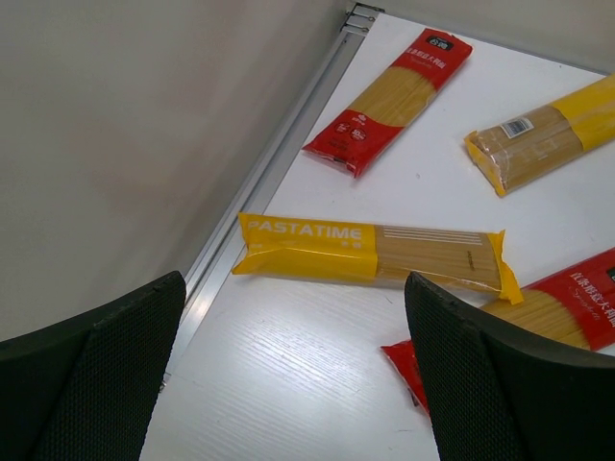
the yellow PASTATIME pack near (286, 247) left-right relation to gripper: left
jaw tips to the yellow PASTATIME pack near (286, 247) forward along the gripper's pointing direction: 6.6 inches
